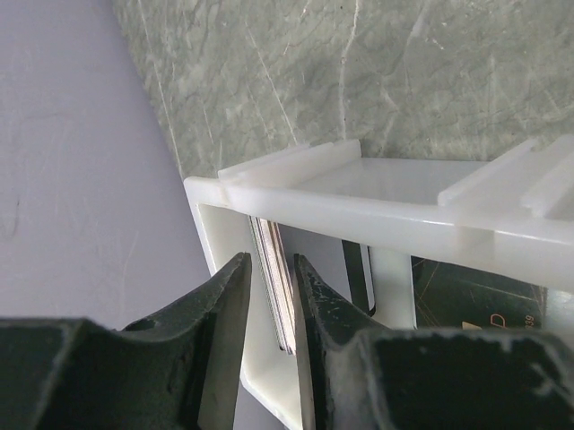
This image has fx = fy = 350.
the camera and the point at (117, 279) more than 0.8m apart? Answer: No
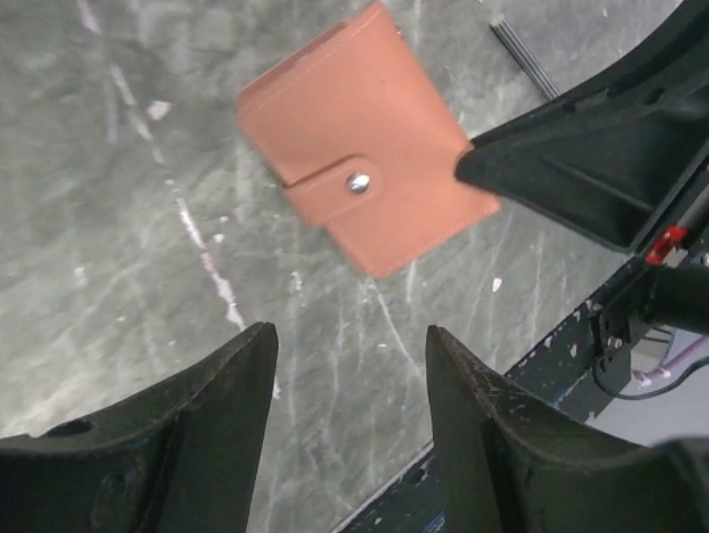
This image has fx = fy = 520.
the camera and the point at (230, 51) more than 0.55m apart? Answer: No
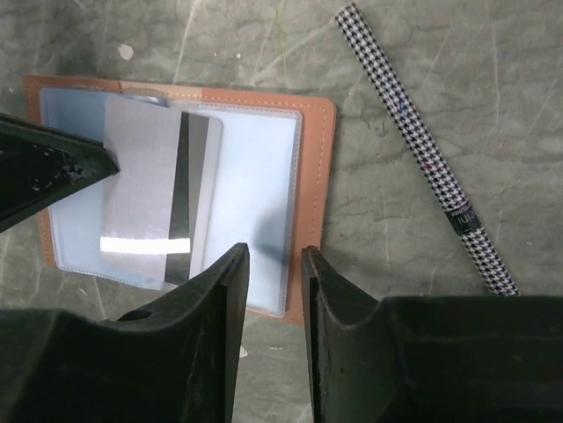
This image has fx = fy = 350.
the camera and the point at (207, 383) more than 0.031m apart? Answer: Yes
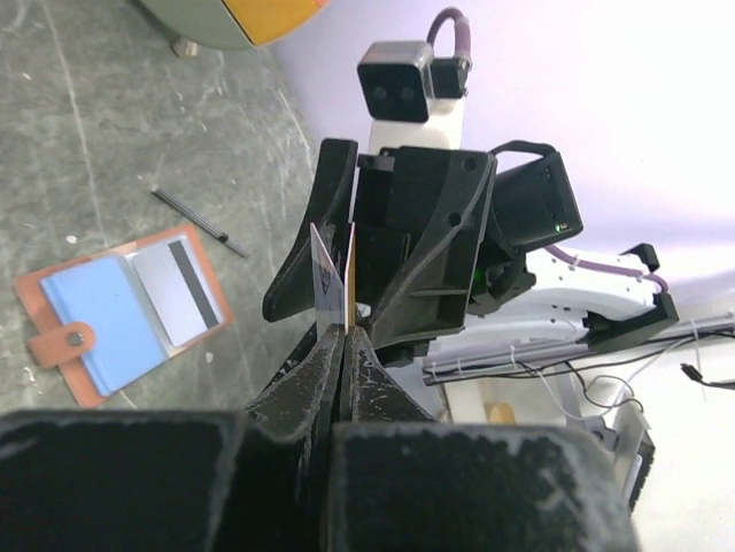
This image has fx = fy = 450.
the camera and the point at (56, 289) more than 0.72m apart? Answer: No
